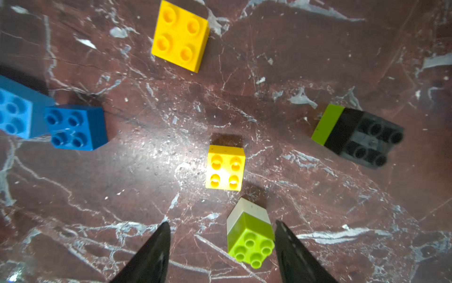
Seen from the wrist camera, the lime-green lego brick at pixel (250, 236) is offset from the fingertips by 0.02 meters right.
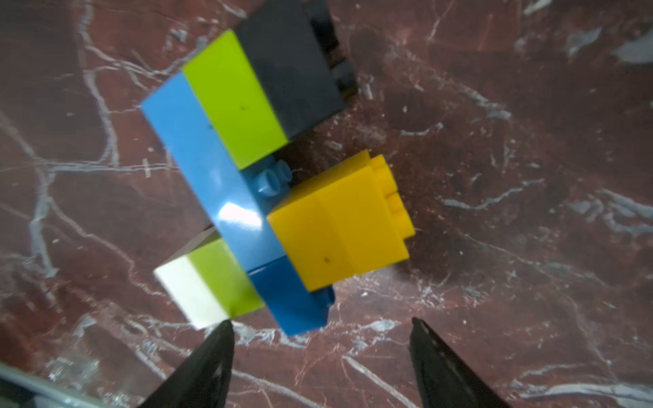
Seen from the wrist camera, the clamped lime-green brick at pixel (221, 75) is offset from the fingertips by 0.03 meters left.
